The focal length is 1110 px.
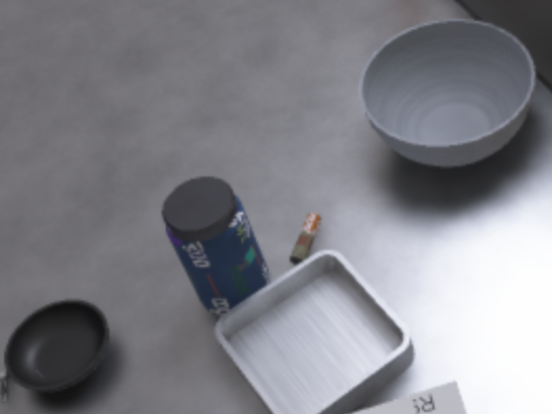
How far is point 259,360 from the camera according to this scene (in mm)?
971

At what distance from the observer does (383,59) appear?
107.9 cm

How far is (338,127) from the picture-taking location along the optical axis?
44.13 inches

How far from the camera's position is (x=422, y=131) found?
108.6 centimetres
